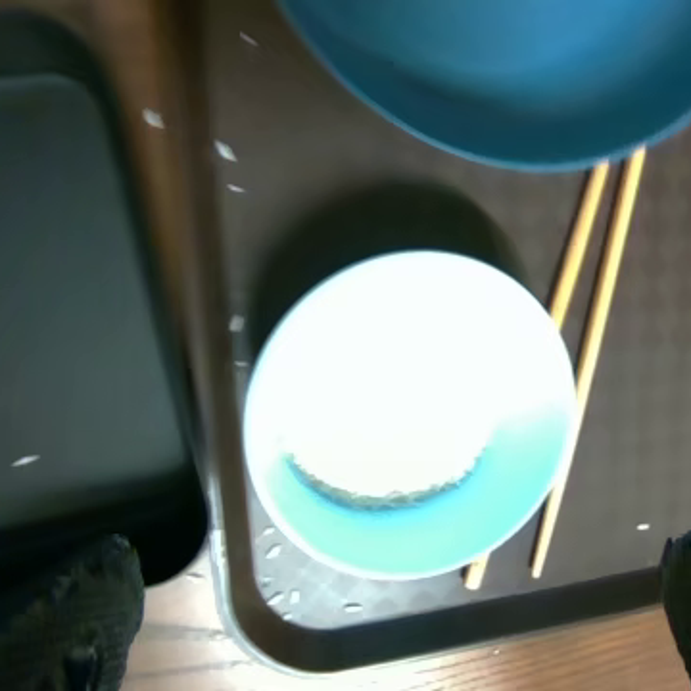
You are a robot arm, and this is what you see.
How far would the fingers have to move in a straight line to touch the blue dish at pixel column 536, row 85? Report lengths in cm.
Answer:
21.0
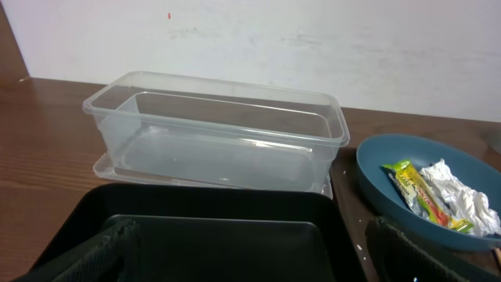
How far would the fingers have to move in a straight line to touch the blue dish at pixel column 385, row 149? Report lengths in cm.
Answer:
37.5
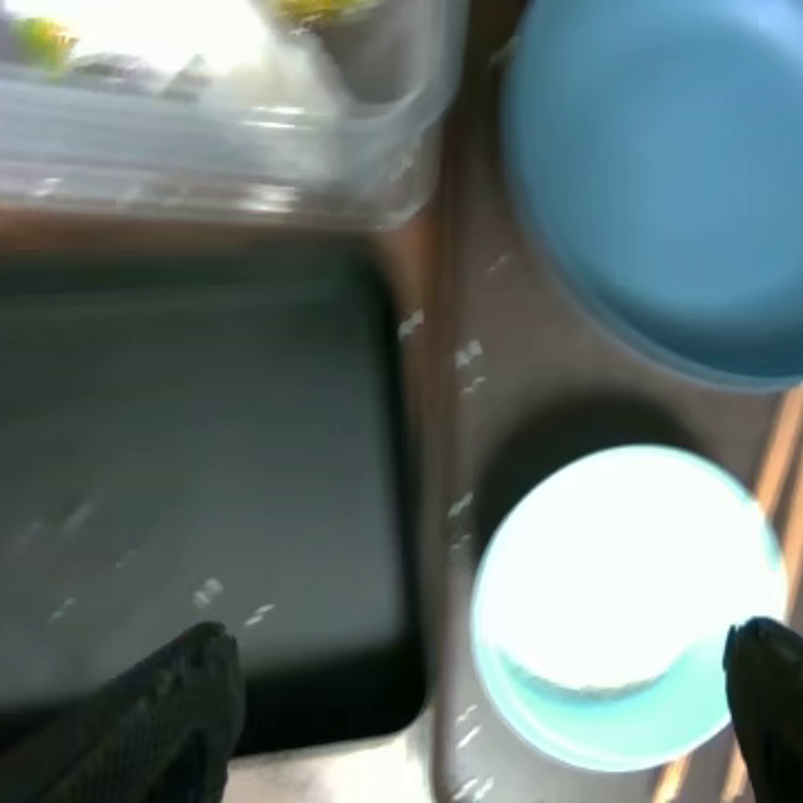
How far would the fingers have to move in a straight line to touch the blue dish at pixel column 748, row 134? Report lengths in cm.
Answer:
31.3
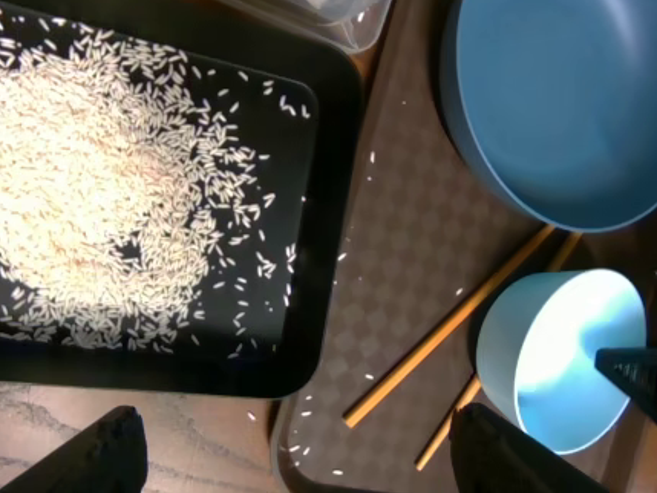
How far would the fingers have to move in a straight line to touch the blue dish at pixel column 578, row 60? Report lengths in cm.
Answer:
36.7
